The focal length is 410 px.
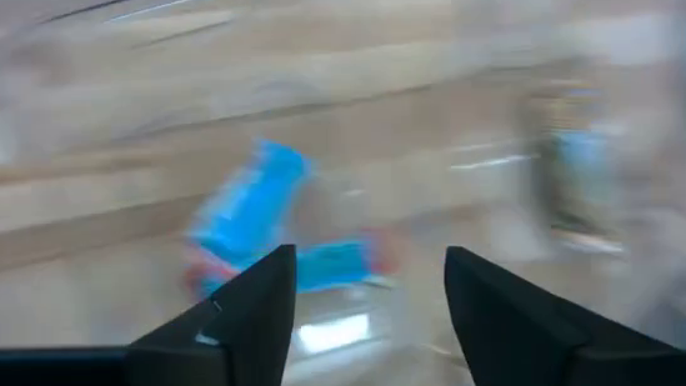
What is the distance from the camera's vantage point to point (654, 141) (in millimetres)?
355

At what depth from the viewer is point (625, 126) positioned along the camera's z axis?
0.352 meters

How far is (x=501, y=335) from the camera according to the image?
0.077 meters

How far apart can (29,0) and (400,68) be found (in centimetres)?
26.6

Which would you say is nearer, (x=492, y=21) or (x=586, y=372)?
(x=586, y=372)

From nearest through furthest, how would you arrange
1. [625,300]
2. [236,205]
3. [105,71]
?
[236,205]
[105,71]
[625,300]

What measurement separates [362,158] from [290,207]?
0.214ft

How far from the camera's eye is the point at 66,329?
24.1 centimetres

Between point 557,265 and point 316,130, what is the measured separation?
213 millimetres

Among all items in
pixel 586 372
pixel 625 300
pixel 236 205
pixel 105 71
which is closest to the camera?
pixel 586 372

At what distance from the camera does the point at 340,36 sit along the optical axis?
1.026 feet

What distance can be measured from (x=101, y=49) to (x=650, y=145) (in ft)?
1.459

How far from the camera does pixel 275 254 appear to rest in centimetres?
10.0

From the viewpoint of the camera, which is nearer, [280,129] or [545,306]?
[545,306]

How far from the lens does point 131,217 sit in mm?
260

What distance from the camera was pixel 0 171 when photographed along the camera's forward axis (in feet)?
0.813

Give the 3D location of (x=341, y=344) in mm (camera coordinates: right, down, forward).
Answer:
(-1, 103, 274)

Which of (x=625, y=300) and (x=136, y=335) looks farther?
(x=625, y=300)

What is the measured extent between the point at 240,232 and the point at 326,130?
104mm

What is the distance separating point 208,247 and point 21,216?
0.122 m

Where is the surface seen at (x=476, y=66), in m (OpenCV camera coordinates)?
(0.109, -0.103, 0.332)

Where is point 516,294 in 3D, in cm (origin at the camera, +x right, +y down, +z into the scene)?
(3.3, 1.9, 7.7)

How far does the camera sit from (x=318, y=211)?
286mm
